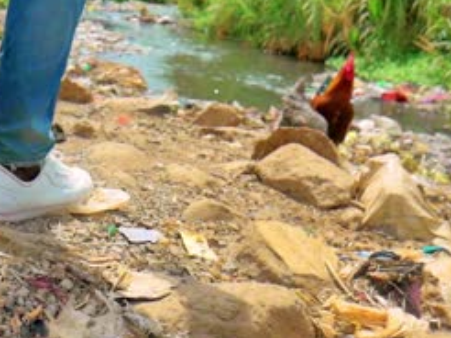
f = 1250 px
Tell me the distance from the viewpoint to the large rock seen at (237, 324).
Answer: 2.62 m
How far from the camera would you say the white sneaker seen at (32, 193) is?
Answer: 2.88 m
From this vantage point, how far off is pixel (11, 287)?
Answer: 2.62 m
